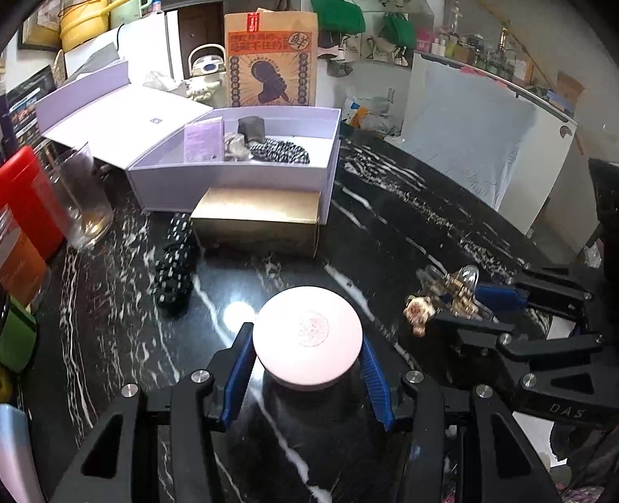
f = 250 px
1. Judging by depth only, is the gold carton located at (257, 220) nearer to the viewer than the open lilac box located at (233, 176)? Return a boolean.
true
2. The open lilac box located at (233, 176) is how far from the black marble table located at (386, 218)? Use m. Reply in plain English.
Straight-line distance, the black marble table located at (386, 218) to the open lilac box located at (233, 176): 0.153m.
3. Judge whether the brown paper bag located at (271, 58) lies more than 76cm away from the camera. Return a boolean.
false
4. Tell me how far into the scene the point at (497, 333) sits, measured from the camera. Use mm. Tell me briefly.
From the lens, the point at (497, 333) is about 92mm away.
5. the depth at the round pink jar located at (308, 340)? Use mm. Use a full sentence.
The round pink jar located at (308, 340) sits 100mm from the camera.
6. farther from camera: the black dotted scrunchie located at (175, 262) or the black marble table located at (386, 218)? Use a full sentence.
Of the black dotted scrunchie located at (175, 262) and the black marble table located at (386, 218), the more distant from the viewpoint is the black marble table.
